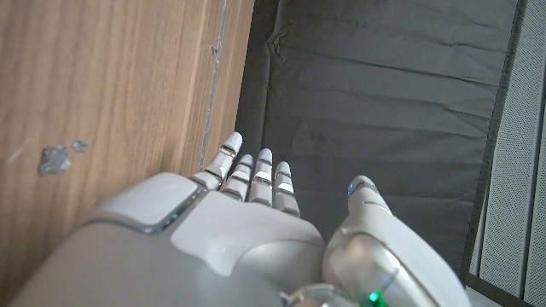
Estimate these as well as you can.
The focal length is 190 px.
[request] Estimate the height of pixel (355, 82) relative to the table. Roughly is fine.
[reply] 0.33 m
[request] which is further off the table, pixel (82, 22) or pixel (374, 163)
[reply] pixel (374, 163)
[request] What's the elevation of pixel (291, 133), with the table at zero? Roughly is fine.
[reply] 0.17 m
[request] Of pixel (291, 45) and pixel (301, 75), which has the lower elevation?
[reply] pixel (291, 45)
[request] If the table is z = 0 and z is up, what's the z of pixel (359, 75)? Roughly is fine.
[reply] 0.34 m
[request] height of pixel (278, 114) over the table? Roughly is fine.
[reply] 0.12 m
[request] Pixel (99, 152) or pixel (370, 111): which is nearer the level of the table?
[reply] pixel (99, 152)
